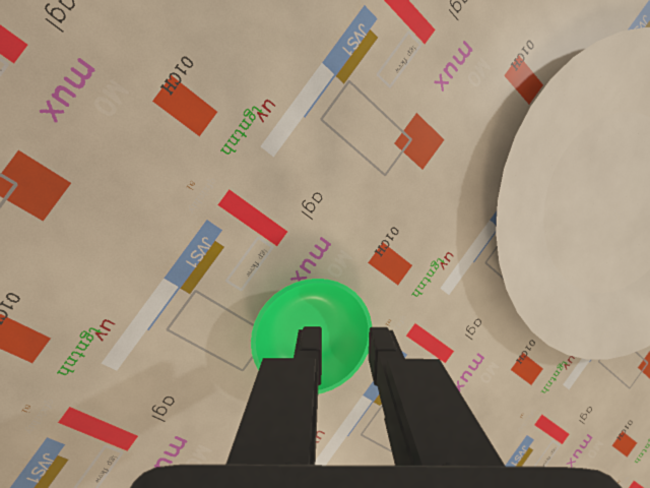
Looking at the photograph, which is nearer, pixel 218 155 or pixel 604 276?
pixel 218 155

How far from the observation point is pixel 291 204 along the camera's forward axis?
0.211m

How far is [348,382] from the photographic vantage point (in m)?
0.242

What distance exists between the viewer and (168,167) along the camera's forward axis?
0.624ft

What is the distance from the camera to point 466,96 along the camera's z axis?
227mm

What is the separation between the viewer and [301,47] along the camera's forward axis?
197 millimetres

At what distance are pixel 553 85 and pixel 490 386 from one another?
240 mm

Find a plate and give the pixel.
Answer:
(583,203)

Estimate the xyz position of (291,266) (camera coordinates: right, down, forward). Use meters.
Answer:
(-0.023, 0.016, 0.217)

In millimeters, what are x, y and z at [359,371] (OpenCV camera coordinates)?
(26, 97, 242)

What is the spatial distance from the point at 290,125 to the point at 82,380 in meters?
0.206

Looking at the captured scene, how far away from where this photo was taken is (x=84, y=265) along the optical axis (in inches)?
7.42

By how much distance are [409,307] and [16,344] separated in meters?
0.252

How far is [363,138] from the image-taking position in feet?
0.705

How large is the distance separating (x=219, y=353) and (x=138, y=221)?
0.100 m

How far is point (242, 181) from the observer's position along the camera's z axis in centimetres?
20.1

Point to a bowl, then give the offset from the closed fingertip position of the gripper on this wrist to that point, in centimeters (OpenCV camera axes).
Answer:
(315, 310), offset (-1.7, -0.5, 5.7)

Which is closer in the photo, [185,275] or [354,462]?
[185,275]
